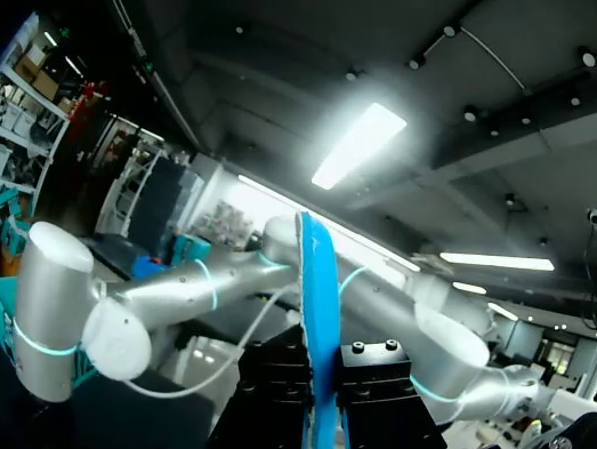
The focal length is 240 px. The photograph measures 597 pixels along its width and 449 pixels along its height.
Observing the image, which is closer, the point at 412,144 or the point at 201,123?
the point at 412,144

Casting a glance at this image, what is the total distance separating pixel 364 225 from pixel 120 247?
15.054 ft

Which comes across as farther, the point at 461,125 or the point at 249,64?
the point at 249,64

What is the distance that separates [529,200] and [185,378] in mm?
3921

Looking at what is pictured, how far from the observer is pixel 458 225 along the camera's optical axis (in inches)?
140.27

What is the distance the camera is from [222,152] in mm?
5184

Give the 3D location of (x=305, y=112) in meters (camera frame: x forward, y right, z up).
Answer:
(3.173, 0.068, 1.588)

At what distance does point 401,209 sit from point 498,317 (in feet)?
13.845

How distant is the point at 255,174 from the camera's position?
5.127 metres

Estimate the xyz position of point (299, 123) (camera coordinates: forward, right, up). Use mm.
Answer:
(3503, -8, 1547)

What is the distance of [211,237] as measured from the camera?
4.922m

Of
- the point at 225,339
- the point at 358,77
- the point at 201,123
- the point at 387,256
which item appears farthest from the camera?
the point at 387,256

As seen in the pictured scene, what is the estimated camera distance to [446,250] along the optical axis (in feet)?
14.233

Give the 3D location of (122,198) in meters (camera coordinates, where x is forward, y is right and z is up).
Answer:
(3.654, -3.338, 0.527)

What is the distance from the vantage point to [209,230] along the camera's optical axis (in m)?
4.973

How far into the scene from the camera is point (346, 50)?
1932 millimetres

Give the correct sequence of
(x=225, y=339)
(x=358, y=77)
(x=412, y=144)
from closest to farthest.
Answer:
(x=225, y=339), (x=358, y=77), (x=412, y=144)

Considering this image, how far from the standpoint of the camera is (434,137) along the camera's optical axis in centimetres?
233.0

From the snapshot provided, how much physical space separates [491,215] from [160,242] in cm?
389.9

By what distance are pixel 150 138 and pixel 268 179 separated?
9.315 feet

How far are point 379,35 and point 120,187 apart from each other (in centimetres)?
465.5

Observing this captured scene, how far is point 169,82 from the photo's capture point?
307.9 cm

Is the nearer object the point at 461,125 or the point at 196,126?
the point at 461,125
